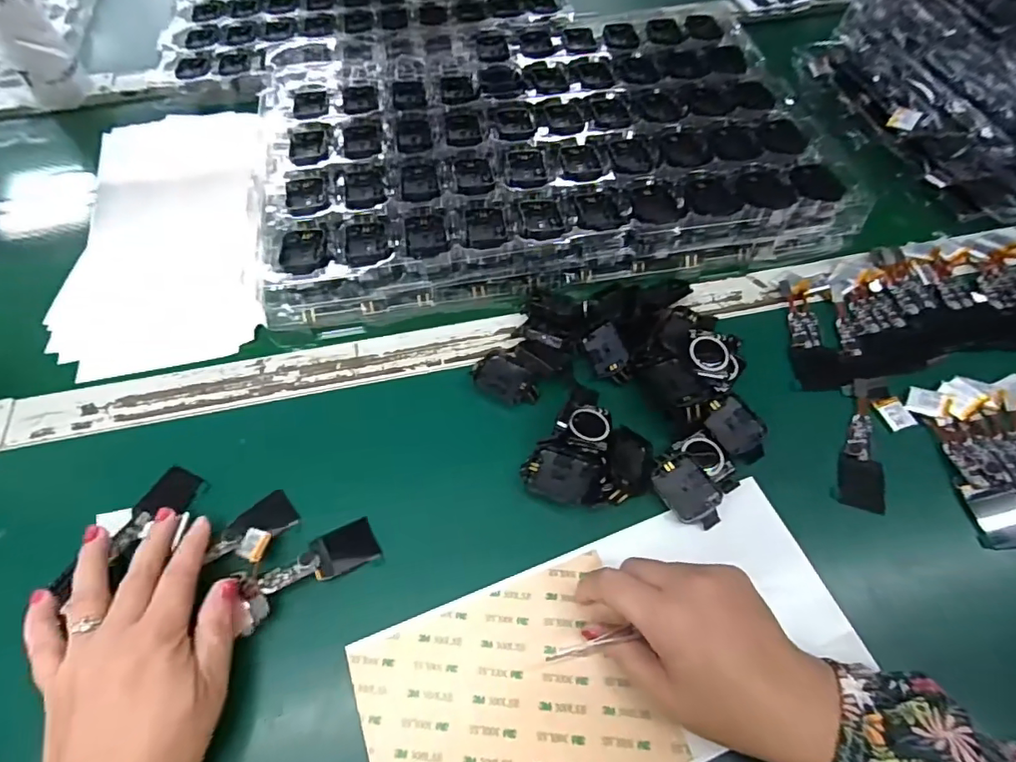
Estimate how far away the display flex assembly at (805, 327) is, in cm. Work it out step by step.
Opposite edges: (794, 275), (826, 391)
Physical size ≈ 9.6 cm
Apparent size = sqrt((826 - 794)^2 + (391 - 275)^2) = 120 px
Focal length ≈ 530 px
Distance from the camera = focal length * physical size / apparent size = 530 * 9.6 / 120 = 42.4 cm
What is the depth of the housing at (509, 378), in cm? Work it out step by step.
Opposite edges: (472, 378), (536, 378)
Physical size ≈ 4.8 cm
Apparent size = 536 - 472 = 64 px
Distance from the camera = focal length * physical size / apparent size = 530 * 4.8 / 64 = 39.8 cm
